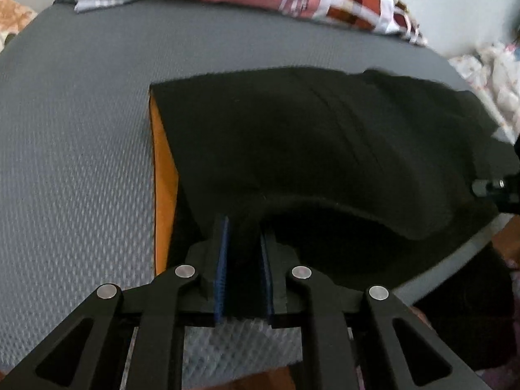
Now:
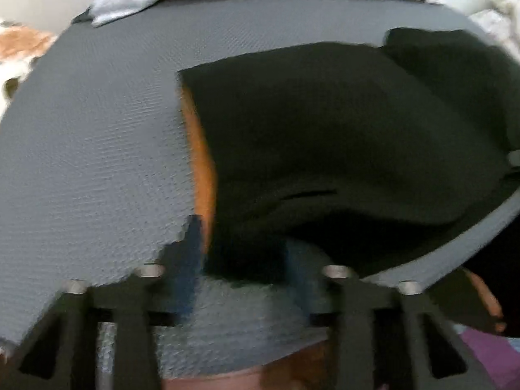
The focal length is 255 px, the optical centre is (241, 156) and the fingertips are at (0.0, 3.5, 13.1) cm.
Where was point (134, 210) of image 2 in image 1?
[94, 218]
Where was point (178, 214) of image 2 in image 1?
[137, 226]
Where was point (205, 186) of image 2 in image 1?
[167, 199]
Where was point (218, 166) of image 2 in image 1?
[182, 180]
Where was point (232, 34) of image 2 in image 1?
[214, 46]
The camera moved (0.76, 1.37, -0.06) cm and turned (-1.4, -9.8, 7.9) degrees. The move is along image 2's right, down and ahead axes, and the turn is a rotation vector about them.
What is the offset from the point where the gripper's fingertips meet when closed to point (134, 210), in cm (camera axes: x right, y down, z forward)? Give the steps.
In image 1: (94, 218)
Lens distortion: too large to triangulate
Depth ~ 15.9 cm
Right of the camera ~ -7.2 cm
Down from the camera ~ 3.6 cm
From the fingertips = (right, down, depth) - fingertips = (-7.2, 3.6, 15.9) - (0.0, 3.5, 13.1) = (-7.2, 0.1, 2.8) cm
Between the fingers? no
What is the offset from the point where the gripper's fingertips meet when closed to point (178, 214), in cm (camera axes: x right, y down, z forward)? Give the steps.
In image 1: (137, 226)
Lens distortion: too large to triangulate
Depth ~ 15.8 cm
Right of the camera = (x - centre x) * depth / focal length = (178 - 241) * 15.8 / 255 = -3.9 cm
Down from the camera = (y - centre y) * depth / focal length = (214 - 156) * 15.8 / 255 = 3.6 cm
From the fingertips = (right, down, depth) - fingertips = (-3.9, 3.6, 15.8) - (0.0, 3.5, 13.1) = (-3.9, 0.1, 2.7) cm
Between the fingers? no
